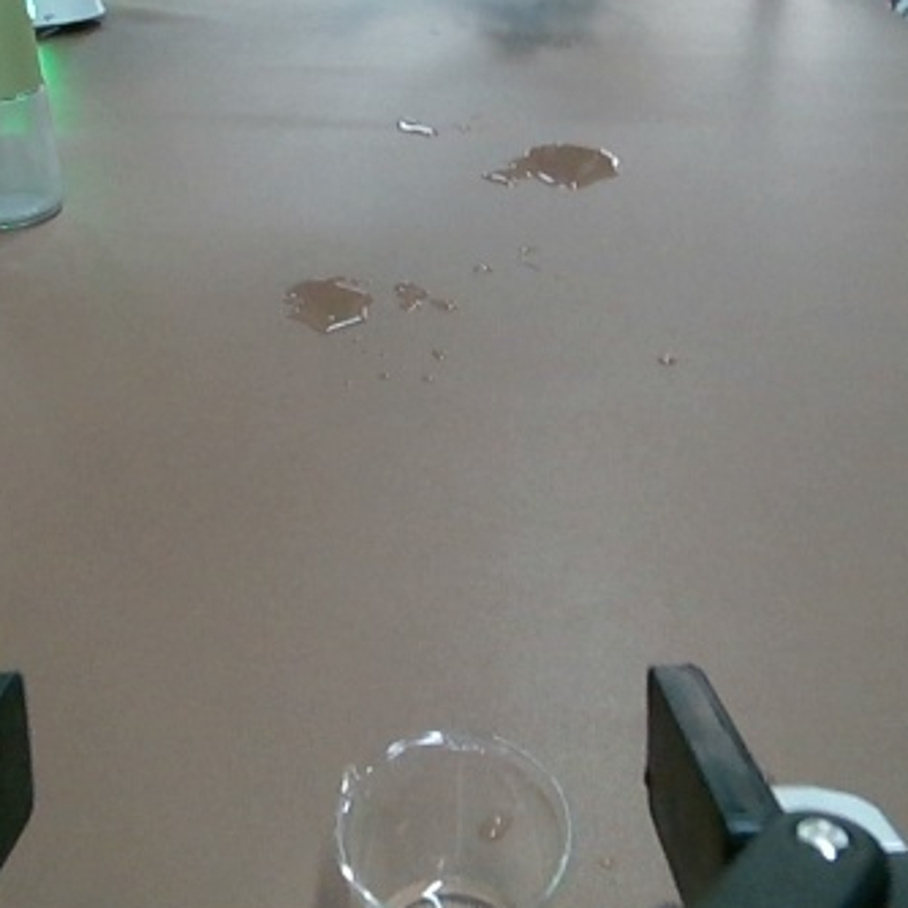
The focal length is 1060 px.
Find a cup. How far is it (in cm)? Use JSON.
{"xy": [455, 835], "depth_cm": 28.1}
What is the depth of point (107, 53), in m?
1.09
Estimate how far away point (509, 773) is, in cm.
29.8
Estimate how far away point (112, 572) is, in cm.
37.5
